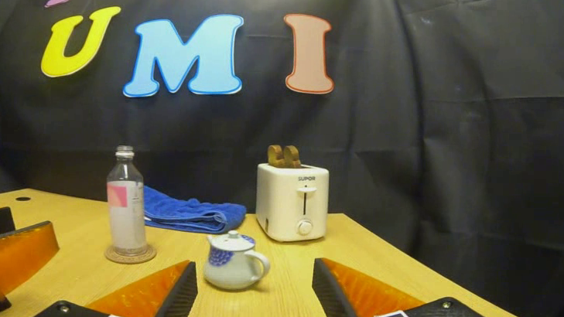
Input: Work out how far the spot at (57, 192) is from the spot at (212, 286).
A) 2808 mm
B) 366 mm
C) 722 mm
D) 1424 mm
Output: C
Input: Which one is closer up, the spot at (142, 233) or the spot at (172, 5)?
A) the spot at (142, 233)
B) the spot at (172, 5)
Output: A
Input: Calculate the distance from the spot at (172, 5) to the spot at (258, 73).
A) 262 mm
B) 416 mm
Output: B
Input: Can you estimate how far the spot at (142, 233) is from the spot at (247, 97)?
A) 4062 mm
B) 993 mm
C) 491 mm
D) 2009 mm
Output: C
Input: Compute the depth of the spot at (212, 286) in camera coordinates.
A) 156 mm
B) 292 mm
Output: B
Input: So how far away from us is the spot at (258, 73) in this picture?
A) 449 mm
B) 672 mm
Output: B
